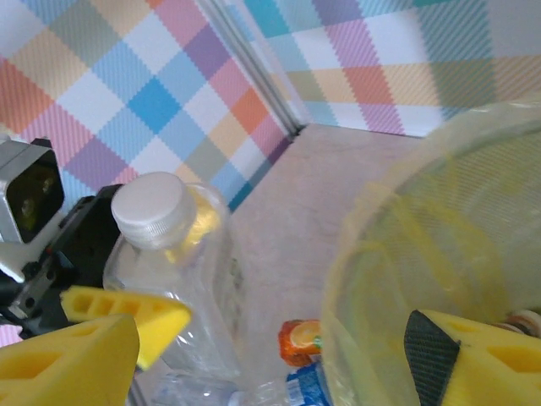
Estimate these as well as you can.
Prompt: What side-to-side motion aligns the claw with the held bottle located at (173, 280)?
Response: 5.2cm left

Prompt: What side-to-side motion aligns the claw with the bin located at (423, 255)?
Response: 12.8cm right

